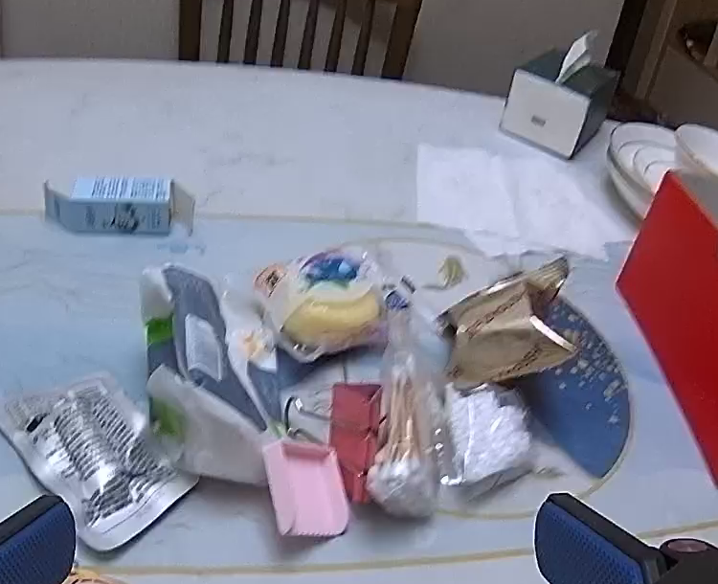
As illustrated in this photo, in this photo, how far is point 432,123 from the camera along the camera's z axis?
728 mm

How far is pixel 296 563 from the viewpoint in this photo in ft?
1.03

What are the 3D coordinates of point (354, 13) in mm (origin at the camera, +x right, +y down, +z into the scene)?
(-2, -538, 1319)

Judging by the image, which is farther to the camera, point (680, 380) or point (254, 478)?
point (680, 380)

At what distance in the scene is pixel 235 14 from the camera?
1307mm

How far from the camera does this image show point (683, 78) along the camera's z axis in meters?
2.91

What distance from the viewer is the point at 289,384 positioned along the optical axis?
0.40m

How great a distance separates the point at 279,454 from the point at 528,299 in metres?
0.18

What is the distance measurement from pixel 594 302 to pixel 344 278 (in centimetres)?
22.1

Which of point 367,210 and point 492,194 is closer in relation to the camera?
point 367,210

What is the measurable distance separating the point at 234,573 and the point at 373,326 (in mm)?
167

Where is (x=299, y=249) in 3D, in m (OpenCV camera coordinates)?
(-0.042, -0.030, 0.508)

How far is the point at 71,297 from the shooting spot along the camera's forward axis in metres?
0.42

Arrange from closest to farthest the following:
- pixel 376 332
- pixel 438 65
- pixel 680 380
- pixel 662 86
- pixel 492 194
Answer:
pixel 376 332, pixel 680 380, pixel 492 194, pixel 438 65, pixel 662 86

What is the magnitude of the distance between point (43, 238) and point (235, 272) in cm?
13.9

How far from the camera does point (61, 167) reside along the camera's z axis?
543 millimetres

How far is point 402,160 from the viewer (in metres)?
0.65

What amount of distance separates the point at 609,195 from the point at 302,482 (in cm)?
48.5

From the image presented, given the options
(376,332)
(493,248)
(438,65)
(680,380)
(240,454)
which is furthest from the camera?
(438,65)

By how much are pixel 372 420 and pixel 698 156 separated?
49.0cm

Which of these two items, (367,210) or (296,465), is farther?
(367,210)

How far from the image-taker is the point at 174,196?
0.49m

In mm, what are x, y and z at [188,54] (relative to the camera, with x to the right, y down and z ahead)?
(-325, -465, 1314)
